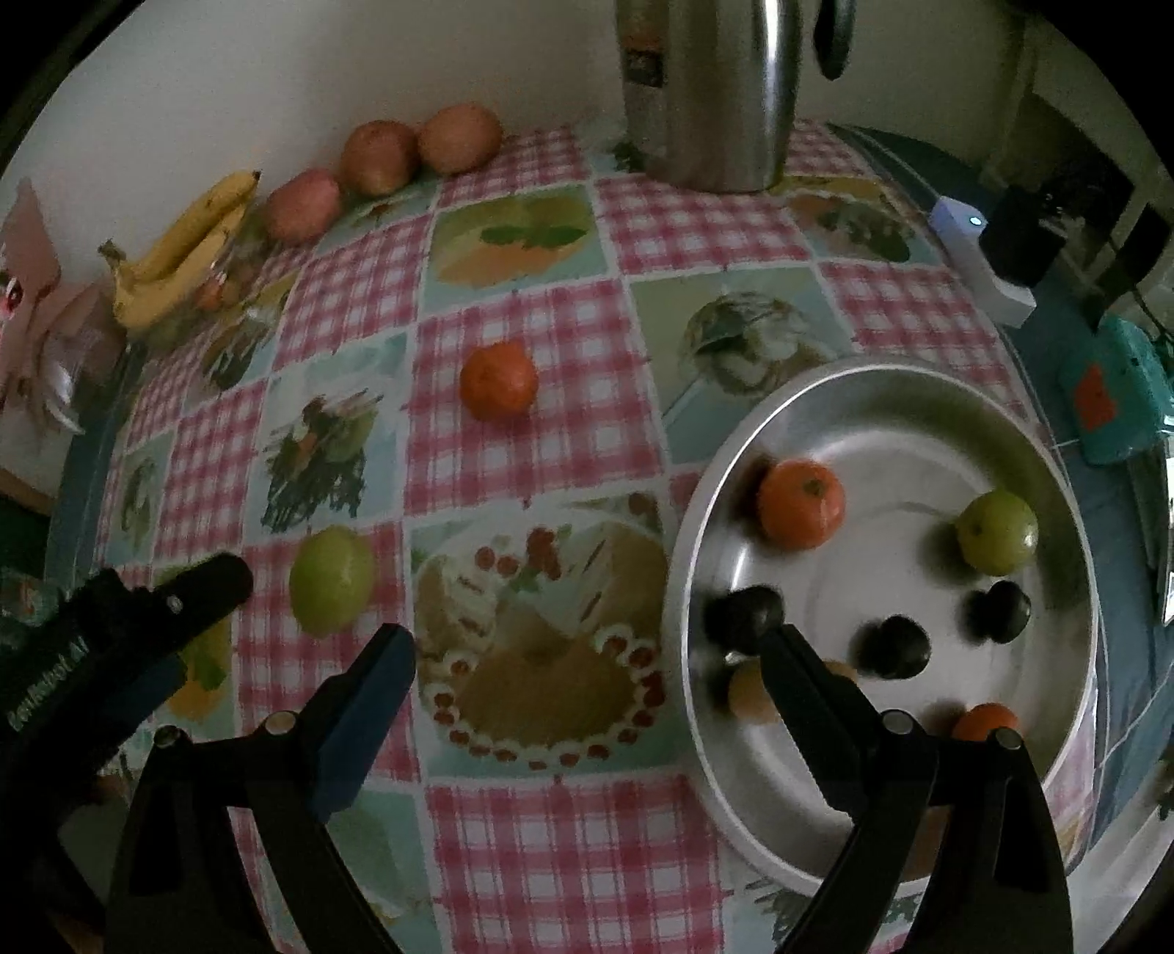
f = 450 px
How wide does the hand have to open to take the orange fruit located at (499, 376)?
1.4 inches
